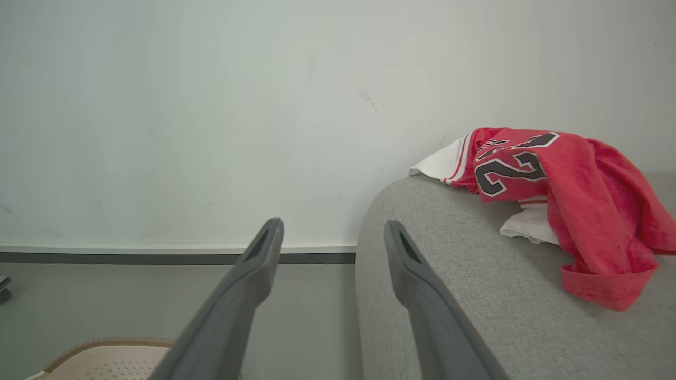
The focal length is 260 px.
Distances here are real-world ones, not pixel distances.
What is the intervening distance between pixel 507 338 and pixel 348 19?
48.0 cm

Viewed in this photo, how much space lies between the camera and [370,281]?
343mm

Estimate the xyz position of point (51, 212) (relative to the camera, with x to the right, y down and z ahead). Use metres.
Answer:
(-0.722, 0.003, 0.608)

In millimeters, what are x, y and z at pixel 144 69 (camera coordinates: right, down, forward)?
(-345, -256, 443)

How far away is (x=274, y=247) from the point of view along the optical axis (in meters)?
0.09

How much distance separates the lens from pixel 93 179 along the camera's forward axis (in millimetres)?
561

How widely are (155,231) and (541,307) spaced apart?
776mm

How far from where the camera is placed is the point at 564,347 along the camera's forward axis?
0.556ft

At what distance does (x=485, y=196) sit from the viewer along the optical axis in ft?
0.94

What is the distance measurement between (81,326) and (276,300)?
1.444ft

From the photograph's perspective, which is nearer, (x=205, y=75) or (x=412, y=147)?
(x=205, y=75)

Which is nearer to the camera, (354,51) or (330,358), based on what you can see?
(354,51)

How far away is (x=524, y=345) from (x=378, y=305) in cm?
14.7

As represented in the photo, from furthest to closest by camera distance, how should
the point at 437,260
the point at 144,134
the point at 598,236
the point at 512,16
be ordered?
the point at 144,134 → the point at 512,16 → the point at 437,260 → the point at 598,236

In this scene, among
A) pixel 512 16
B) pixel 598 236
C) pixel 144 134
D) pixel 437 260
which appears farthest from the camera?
pixel 144 134

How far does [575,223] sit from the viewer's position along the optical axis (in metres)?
0.19

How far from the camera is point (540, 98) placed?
18.89 inches

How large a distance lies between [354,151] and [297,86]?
0.17 metres

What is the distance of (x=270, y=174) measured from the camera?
0.57 metres

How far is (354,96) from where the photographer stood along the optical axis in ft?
1.57

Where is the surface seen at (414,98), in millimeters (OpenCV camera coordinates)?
(148, -214, 481)

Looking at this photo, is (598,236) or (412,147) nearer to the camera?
(598,236)

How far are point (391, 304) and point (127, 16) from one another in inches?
23.57
